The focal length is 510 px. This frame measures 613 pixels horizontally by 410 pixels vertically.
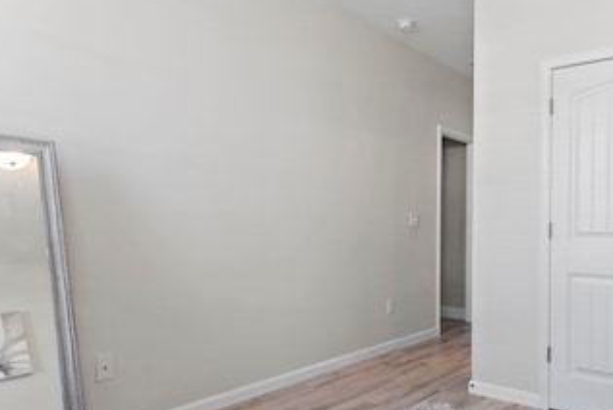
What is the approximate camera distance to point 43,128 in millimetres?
2401

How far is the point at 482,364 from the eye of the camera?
298cm

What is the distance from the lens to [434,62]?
463cm

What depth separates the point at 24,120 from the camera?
7.71ft

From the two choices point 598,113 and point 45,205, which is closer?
point 45,205

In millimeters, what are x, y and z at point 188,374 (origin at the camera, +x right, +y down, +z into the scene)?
(-623, 932, 2814)

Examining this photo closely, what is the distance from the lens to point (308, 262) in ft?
11.4

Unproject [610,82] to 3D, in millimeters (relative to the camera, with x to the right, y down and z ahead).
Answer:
(1610, -644, 2556)

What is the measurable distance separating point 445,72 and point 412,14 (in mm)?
1134

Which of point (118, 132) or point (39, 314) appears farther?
point (118, 132)

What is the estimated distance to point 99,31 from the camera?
8.53 feet

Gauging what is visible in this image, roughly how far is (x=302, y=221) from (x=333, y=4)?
1.55 metres

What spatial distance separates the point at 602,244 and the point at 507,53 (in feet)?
4.10

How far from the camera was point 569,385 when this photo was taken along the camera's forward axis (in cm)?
260

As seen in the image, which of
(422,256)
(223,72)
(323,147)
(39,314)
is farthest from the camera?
(422,256)

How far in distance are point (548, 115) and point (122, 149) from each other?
7.40 feet

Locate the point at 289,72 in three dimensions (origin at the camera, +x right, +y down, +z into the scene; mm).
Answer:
(-84, -837, 3407)

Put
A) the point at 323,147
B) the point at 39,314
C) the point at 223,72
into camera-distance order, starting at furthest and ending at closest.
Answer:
the point at 323,147 > the point at 223,72 > the point at 39,314

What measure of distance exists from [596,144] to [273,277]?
2.05m

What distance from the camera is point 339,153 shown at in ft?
12.2

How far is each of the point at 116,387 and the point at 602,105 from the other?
2.86 metres

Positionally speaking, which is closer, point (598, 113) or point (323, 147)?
point (598, 113)

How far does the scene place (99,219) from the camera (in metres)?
2.54
